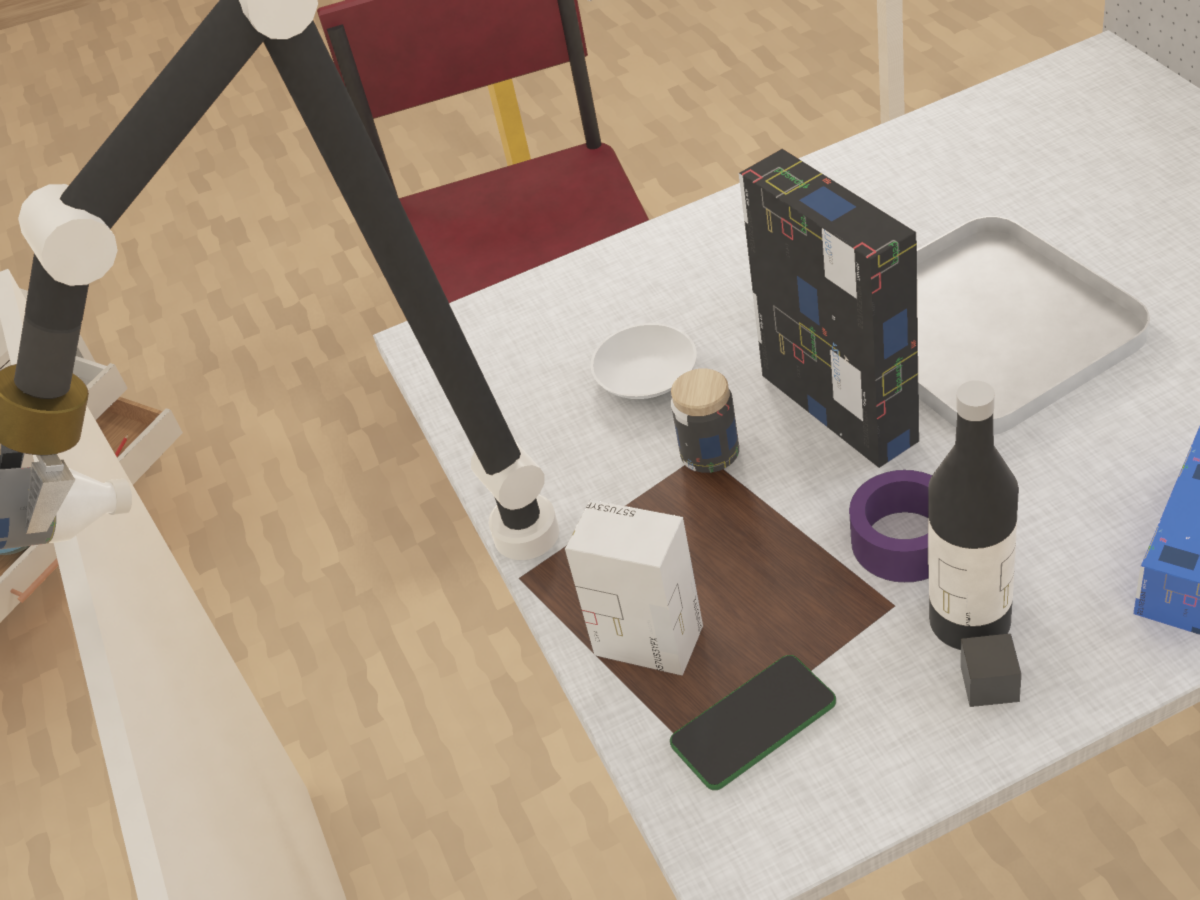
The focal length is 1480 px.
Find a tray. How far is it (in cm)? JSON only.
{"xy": [1015, 320], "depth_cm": 167.6}
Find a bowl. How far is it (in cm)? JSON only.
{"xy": [642, 360], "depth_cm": 173.0}
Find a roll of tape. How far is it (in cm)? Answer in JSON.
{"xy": [880, 505], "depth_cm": 149.6}
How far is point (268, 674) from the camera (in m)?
2.54
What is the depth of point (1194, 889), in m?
2.02
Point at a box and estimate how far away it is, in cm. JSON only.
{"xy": [636, 585], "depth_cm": 133.3}
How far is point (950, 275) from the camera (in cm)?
174.7
